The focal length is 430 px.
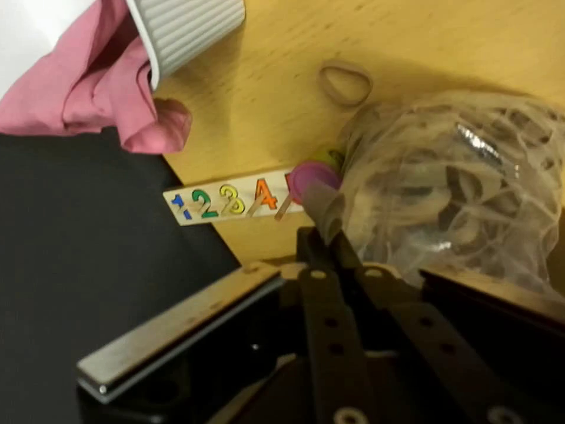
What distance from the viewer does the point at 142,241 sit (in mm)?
517

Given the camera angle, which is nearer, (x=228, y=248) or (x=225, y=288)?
(x=225, y=288)

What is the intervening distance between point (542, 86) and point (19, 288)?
485mm

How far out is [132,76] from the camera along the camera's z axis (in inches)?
10.82

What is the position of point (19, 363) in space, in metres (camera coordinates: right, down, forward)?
(-0.249, 0.143, 0.390)

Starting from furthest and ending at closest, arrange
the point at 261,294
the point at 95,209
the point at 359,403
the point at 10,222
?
the point at 95,209 → the point at 10,222 → the point at 261,294 → the point at 359,403

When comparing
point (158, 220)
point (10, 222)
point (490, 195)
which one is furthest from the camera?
point (158, 220)

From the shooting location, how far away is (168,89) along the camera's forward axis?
473 mm

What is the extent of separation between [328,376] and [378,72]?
1.124 feet

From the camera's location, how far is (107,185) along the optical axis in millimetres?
493

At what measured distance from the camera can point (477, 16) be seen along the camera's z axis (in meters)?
0.331

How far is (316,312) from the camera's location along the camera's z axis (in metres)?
0.102

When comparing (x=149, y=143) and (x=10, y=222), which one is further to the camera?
(x=10, y=222)

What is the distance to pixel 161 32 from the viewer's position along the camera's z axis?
27.3 cm

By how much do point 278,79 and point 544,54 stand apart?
21.2 centimetres

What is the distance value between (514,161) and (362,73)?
0.527 ft

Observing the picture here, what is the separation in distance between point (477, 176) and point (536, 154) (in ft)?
0.209

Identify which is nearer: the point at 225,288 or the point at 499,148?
the point at 225,288

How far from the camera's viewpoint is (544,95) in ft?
1.127

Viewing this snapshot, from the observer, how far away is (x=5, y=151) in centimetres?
41.6

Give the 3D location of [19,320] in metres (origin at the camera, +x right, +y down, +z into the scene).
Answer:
(-0.253, 0.104, 0.398)

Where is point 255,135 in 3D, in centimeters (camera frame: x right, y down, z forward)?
(-2.9, -8.2, 46.2)

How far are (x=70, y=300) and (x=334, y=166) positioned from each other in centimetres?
30.4
